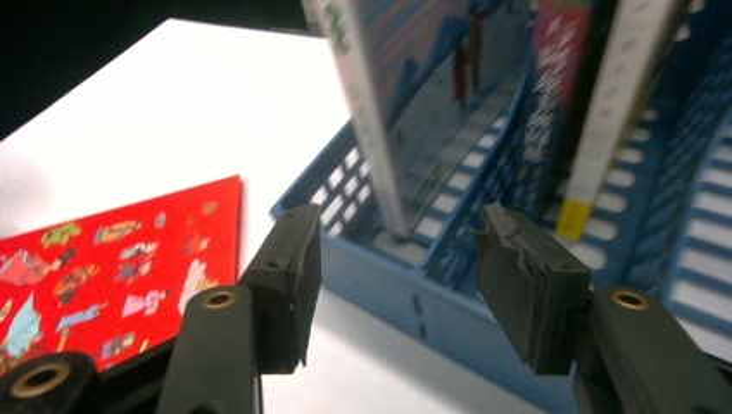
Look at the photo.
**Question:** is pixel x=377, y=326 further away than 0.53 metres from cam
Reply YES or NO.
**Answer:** NO

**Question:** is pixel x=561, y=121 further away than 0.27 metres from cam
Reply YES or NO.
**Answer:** NO

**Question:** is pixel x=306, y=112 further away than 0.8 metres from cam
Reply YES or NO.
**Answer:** NO

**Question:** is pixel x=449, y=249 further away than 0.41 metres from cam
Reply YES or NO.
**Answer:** NO

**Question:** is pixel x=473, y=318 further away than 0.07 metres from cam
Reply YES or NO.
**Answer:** YES

